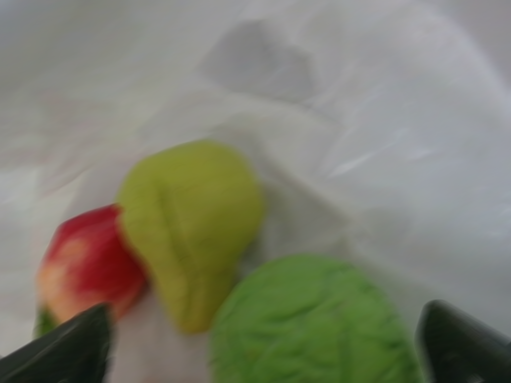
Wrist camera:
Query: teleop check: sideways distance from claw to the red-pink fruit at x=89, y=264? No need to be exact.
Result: left 8cm
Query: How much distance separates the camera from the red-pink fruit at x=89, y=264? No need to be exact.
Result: 15cm
